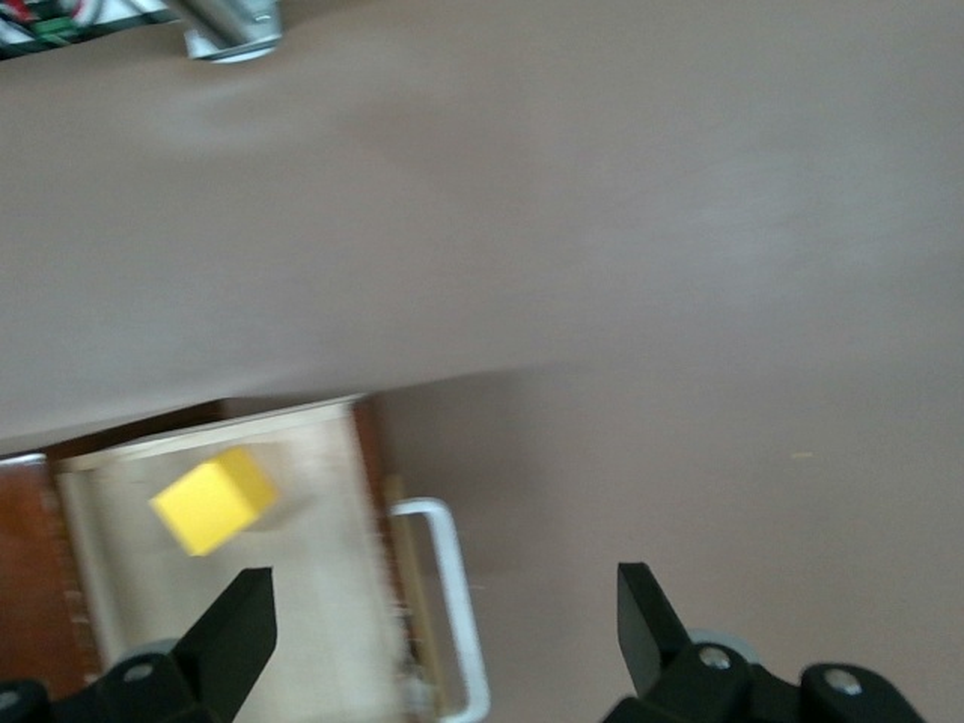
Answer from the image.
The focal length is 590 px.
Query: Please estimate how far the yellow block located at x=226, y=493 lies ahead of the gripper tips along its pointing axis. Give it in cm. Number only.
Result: 21.4
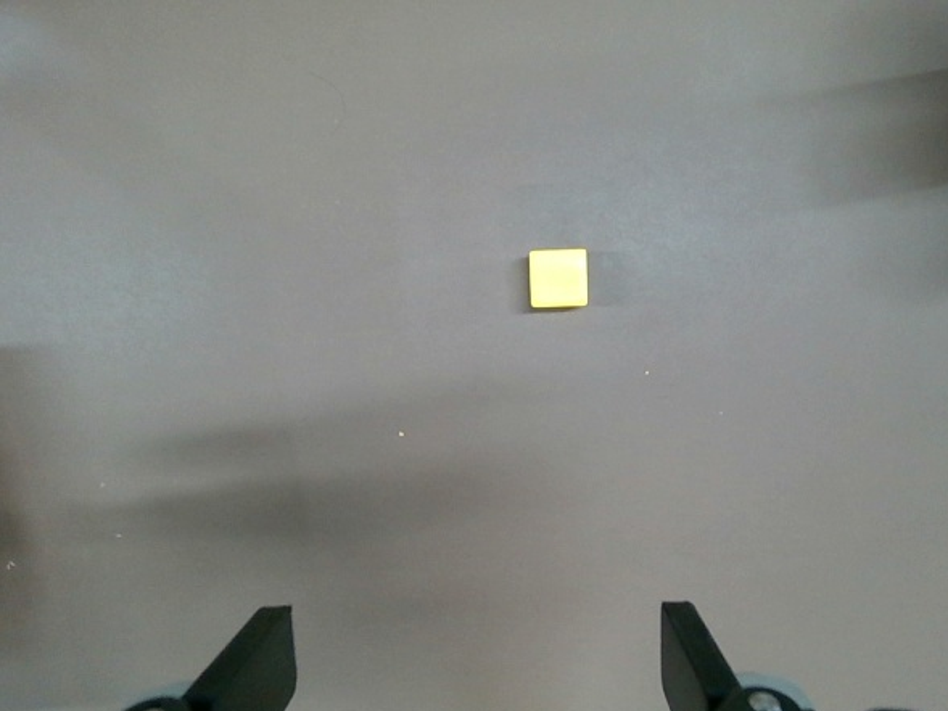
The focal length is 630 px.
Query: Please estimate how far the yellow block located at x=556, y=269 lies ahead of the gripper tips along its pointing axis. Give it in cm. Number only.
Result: 39.7
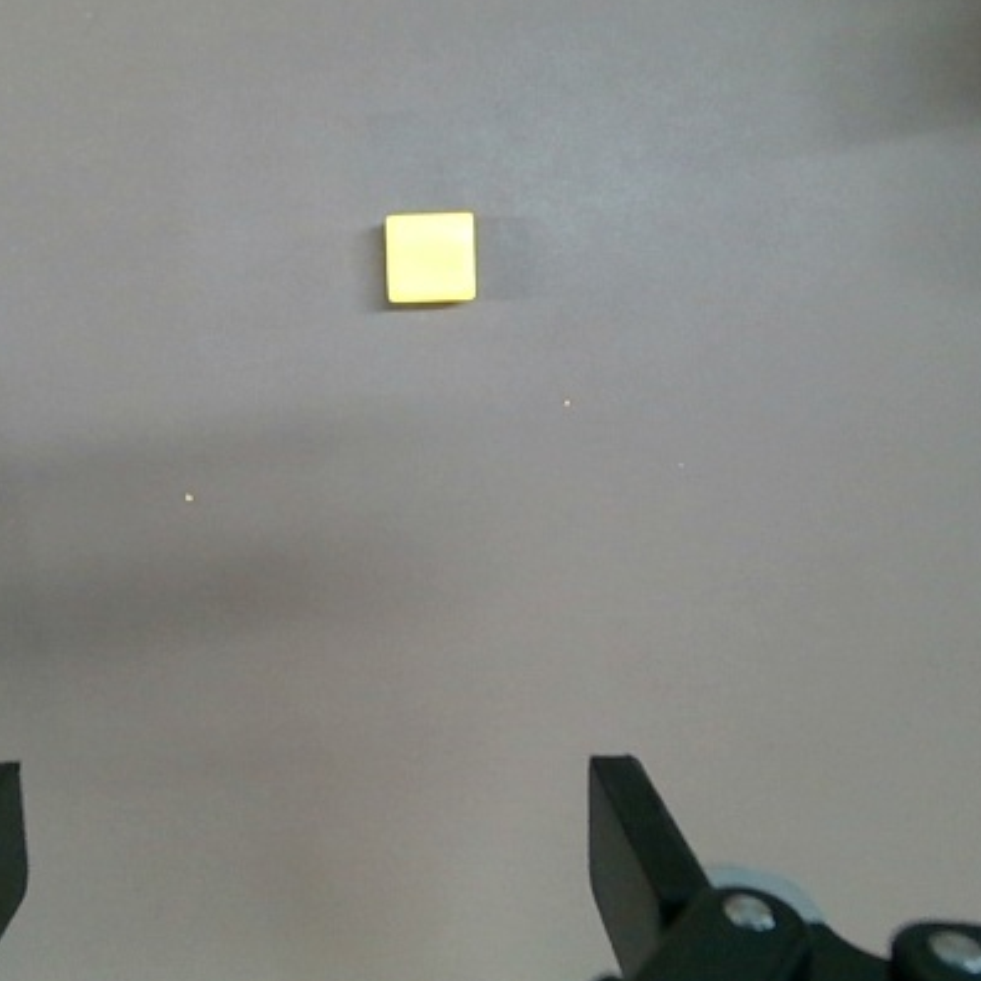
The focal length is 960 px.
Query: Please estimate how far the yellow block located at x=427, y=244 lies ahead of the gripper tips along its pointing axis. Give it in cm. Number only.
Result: 39.7
